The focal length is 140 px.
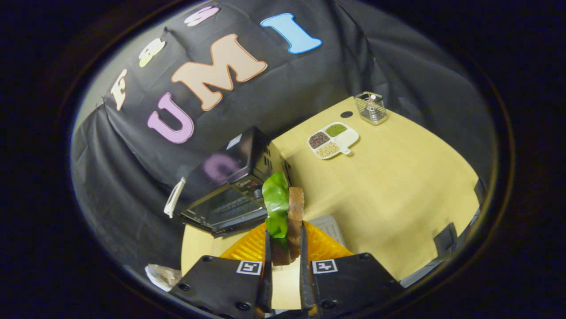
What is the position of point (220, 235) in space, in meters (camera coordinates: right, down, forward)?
(-0.211, 0.258, 0.382)

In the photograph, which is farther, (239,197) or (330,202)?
(239,197)

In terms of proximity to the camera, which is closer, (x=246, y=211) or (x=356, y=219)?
(x=356, y=219)

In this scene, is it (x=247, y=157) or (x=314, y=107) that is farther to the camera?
(x=314, y=107)

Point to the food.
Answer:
(287, 212)

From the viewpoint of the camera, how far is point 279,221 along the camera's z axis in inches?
4.75

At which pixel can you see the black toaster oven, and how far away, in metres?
[234, 186], 0.247 metres

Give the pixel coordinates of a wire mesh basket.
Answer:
(371, 107)

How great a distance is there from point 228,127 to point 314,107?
0.439m

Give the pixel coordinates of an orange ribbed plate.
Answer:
[247,248]

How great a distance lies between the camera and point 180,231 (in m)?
0.703

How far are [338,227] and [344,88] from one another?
0.695 metres

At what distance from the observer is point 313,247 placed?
89 mm

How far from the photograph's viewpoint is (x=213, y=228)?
0.400m

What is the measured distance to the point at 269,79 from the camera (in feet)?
1.710

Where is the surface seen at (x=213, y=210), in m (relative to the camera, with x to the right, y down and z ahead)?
(-0.259, 0.186, 0.453)

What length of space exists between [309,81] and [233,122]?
0.427 metres

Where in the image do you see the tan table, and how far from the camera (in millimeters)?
(389,199), 259 millimeters

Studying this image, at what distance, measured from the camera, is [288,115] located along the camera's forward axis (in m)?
0.672

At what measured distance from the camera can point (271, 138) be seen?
0.752m

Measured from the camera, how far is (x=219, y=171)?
1.011ft

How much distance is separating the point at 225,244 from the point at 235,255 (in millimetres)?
416
